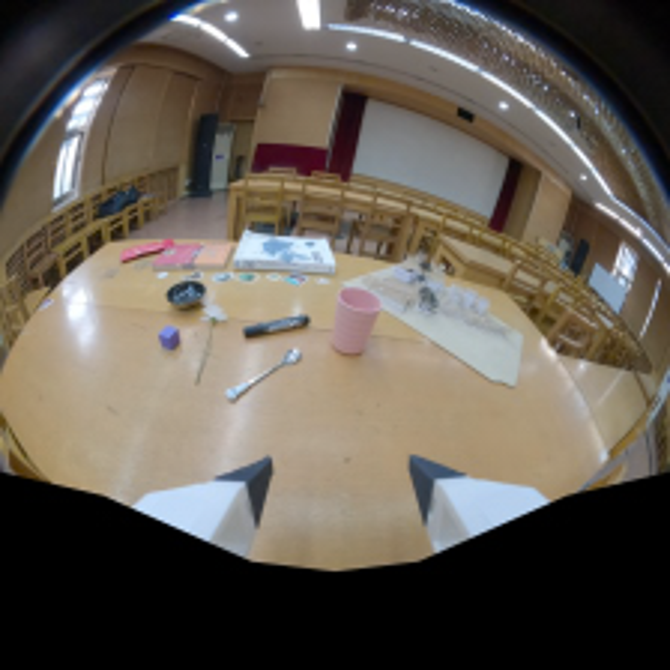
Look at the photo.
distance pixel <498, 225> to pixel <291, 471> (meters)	6.87
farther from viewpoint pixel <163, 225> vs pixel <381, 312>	pixel <163, 225>
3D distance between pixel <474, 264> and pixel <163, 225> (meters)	3.95
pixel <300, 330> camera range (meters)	0.53
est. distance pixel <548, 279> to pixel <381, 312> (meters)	1.48
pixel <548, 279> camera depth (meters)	1.26
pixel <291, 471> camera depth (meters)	0.31
